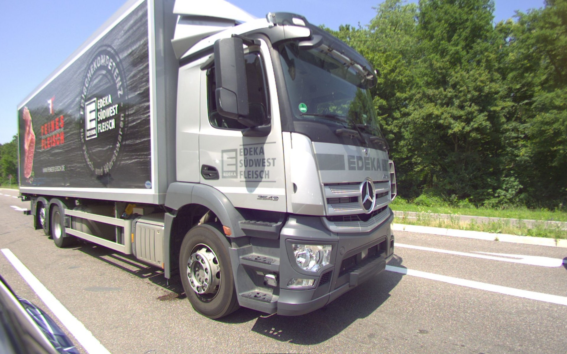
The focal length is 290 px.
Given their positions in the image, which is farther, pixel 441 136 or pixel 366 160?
pixel 441 136

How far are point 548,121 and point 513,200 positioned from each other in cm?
580

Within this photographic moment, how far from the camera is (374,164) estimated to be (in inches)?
127

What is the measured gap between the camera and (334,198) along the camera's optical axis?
8.72 ft

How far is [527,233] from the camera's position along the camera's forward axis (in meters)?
6.54

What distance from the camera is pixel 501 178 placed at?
2033 centimetres

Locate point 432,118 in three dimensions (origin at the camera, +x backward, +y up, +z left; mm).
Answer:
(-19385, 3670, -10081)

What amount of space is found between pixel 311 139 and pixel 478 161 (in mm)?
21770

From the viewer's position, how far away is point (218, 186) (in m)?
2.91

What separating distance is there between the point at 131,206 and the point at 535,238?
8035mm

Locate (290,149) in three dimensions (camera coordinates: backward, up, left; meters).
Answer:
(-2.46, 0.22, -0.09)

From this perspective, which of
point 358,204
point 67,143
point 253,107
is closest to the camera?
point 358,204

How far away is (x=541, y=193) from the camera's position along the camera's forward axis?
19.7 meters

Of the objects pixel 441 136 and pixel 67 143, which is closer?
pixel 67 143

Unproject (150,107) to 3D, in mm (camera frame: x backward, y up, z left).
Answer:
(-3606, 816, 1577)

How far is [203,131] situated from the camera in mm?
3136

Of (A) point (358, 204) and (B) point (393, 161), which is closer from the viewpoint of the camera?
(A) point (358, 204)

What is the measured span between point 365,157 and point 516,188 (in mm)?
22842

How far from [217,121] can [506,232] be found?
7.22m

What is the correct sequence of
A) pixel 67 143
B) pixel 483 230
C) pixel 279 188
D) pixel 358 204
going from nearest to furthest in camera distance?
pixel 279 188, pixel 358 204, pixel 67 143, pixel 483 230

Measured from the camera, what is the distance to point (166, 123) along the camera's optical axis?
3618 mm

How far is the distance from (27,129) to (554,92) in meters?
23.1

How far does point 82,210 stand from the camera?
564 centimetres
